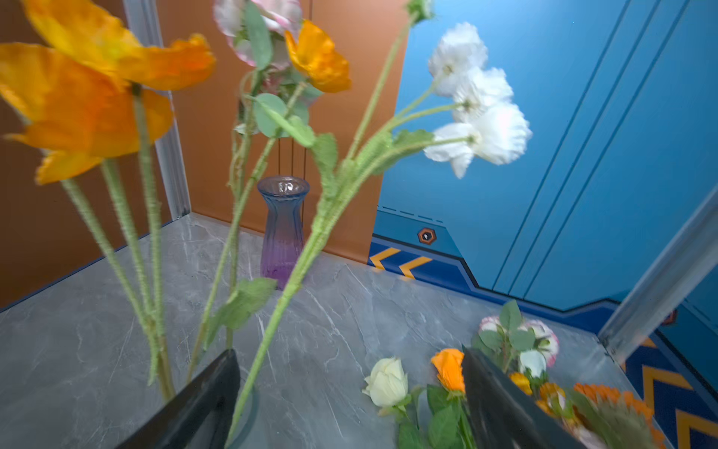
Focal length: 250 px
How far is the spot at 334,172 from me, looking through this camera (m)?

0.165

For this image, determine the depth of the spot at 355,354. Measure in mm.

454

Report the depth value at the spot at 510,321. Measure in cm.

46.8

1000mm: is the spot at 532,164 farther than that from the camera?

Nope.

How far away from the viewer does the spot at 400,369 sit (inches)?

15.2

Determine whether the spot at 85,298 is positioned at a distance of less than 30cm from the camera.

Nope.

